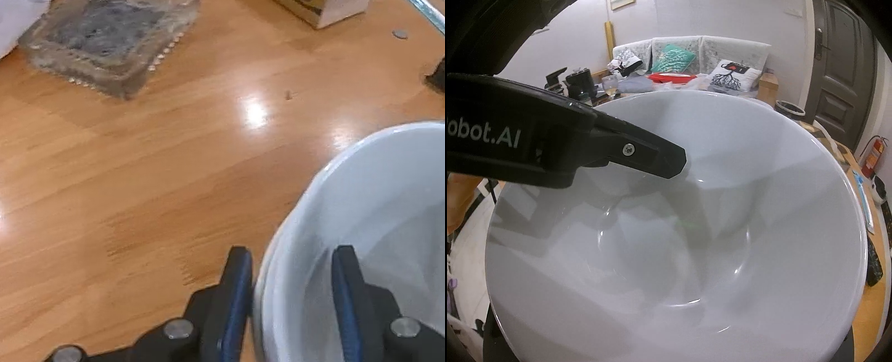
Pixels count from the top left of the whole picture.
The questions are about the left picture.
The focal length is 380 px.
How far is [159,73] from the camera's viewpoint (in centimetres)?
36.3

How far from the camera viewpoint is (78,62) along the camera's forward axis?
1.054ft

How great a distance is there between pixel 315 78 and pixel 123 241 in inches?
9.40

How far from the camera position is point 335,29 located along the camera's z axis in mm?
405

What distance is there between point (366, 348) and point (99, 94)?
1.114 ft

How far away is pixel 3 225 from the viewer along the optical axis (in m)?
0.280

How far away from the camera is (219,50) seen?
1.251ft

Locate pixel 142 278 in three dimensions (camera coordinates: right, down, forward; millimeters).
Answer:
(-59, 69, 262)

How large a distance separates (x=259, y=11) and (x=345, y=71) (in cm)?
13.2

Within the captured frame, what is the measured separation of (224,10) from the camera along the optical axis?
419 millimetres

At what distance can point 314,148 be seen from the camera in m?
0.318

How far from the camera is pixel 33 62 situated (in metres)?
0.356

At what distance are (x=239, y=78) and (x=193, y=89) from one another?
47 mm

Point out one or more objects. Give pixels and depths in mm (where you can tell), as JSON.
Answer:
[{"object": "round wooden table", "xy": [60, 161], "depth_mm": 312}, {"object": "blue strip", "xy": [420, 3], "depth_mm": 442}, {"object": "glass square dish", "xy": [112, 31]}]

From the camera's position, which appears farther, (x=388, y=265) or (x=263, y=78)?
(x=263, y=78)

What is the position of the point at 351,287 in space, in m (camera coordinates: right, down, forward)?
(0.032, 0.028, 0.090)

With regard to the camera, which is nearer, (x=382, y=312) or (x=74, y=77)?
(x=382, y=312)

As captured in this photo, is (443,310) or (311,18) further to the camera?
(311,18)
